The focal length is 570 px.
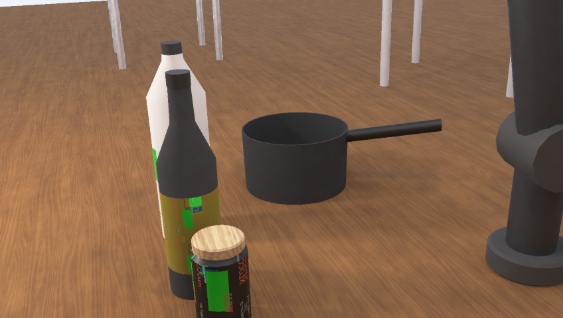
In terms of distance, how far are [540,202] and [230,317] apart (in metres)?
0.42

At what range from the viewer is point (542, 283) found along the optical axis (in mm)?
756

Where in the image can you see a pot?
(307, 162)

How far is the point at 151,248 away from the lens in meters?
0.89

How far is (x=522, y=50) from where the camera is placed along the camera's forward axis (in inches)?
26.75

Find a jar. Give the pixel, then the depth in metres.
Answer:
(220, 273), 0.649 metres

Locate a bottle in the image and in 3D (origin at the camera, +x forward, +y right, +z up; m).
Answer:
[184, 183], at (0.695, -0.118, -0.030)

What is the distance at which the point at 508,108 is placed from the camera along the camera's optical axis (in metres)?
1.54

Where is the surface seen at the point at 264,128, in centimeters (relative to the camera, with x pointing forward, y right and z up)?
(114.7, -3.4, 6.2)

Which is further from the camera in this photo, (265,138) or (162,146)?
(265,138)

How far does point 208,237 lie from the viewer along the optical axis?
0.67 metres

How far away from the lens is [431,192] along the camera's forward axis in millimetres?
1051

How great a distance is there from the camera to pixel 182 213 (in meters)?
0.71

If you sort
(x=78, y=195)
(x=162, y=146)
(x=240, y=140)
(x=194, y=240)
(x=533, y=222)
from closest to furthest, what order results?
(x=194, y=240) → (x=162, y=146) → (x=533, y=222) → (x=78, y=195) → (x=240, y=140)

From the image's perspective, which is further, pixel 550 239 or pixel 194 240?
pixel 550 239

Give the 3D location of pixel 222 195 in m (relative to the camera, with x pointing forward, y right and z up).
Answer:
(1.065, -0.110, -0.069)

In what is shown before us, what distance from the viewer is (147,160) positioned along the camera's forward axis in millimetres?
1249

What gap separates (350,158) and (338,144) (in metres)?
0.22

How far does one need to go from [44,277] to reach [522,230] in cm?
67.6

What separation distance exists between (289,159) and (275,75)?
1.05 m
